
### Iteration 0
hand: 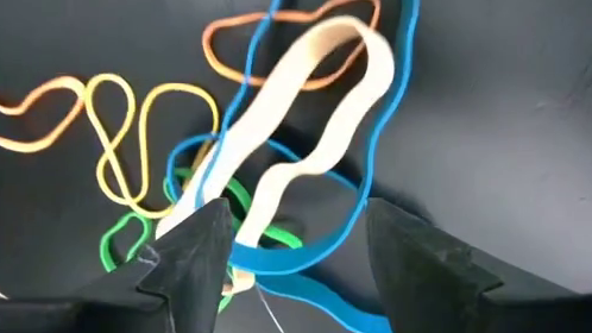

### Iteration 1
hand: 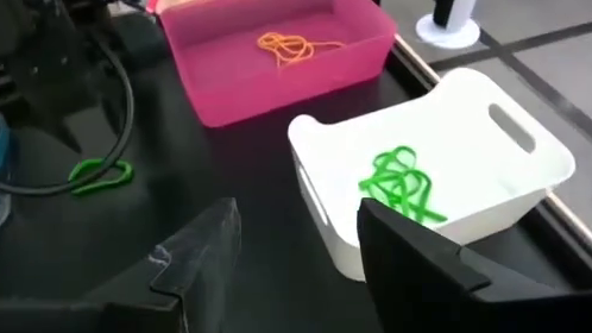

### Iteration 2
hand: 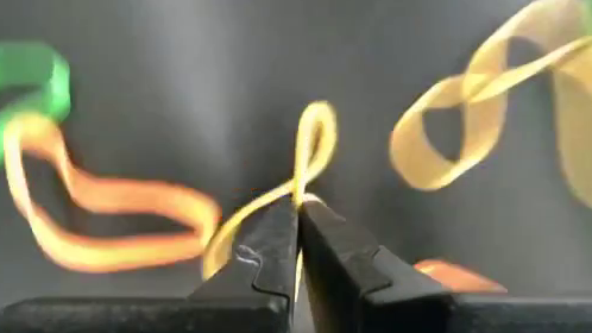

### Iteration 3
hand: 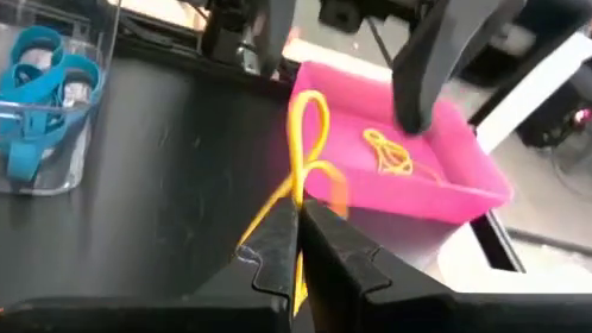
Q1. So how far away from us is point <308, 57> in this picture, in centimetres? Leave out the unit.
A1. 65.3

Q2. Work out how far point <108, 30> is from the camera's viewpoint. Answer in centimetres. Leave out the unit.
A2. 41.2

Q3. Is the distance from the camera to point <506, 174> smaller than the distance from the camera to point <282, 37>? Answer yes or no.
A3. No.

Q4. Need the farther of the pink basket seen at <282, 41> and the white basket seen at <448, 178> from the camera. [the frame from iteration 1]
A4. pink basket

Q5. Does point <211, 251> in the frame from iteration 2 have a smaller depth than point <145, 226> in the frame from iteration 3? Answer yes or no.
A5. Yes.

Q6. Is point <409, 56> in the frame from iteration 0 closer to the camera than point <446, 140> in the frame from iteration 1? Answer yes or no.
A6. Yes.

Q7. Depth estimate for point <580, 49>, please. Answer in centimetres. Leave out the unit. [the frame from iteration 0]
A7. 14.7

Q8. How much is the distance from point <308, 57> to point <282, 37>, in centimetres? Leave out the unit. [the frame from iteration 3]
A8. 54.9

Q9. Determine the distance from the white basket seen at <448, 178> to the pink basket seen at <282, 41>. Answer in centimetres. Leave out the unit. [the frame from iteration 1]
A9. 28.8

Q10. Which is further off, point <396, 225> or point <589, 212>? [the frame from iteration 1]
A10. point <589, 212>

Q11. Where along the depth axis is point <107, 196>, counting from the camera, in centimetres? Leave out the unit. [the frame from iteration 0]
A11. 20.7

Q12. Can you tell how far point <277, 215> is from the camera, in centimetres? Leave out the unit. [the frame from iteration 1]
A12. 37.5

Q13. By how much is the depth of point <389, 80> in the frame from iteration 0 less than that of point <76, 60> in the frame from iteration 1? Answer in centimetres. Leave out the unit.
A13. 9.9

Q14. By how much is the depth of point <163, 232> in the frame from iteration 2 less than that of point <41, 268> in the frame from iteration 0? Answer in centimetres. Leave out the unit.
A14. 10.8

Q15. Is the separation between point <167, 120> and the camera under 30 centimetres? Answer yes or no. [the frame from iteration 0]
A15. Yes.

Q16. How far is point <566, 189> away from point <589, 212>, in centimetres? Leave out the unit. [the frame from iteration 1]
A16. 9.6

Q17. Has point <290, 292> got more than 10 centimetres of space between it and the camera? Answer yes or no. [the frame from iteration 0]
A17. Yes.

